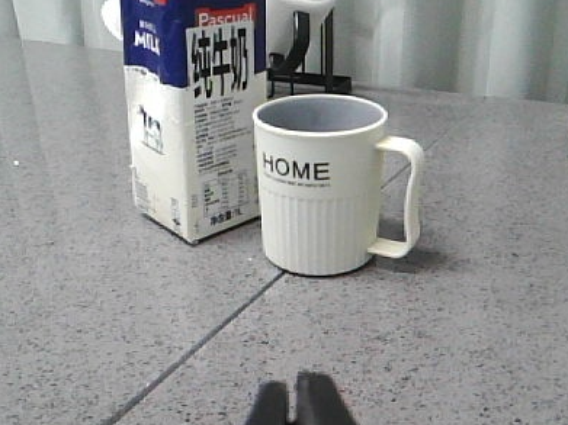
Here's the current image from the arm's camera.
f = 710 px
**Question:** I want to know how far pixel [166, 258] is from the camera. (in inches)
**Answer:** 18.7 inches.

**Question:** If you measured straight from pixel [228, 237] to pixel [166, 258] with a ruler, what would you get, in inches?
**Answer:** Estimated: 1.9 inches.

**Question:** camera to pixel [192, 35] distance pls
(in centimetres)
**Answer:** 43.4 centimetres from the camera.

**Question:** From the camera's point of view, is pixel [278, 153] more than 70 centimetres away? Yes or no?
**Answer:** No

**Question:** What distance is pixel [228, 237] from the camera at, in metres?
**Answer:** It's about 0.501 metres away.

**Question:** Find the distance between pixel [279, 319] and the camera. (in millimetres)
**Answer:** Maybe 405 millimetres.

